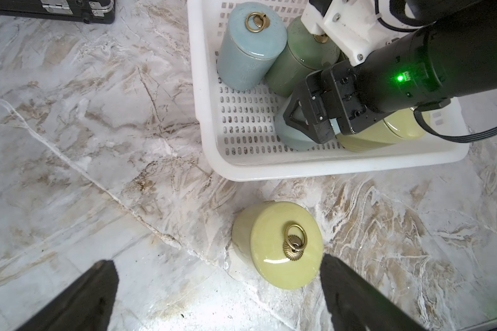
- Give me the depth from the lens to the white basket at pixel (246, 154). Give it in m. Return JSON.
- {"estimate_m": 0.318}
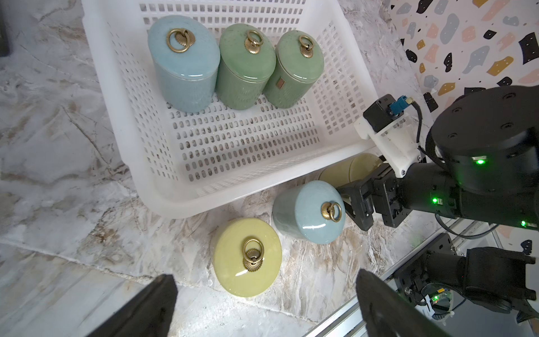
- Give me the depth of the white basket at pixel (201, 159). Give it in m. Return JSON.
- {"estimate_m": 0.289}
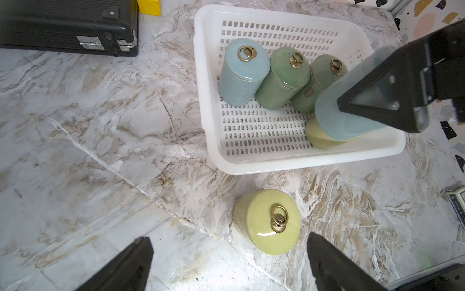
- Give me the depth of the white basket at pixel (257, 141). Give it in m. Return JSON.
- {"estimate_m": 0.334}
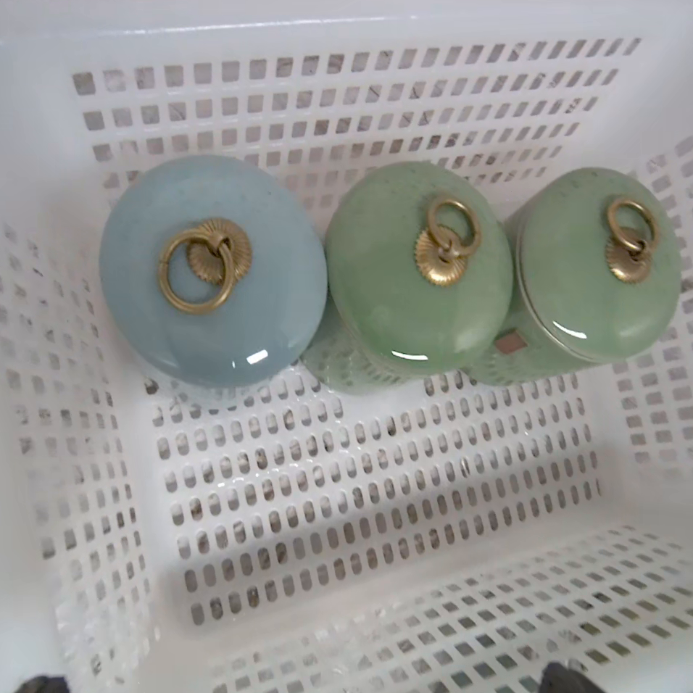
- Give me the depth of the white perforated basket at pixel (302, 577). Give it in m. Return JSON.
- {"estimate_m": 0.255}
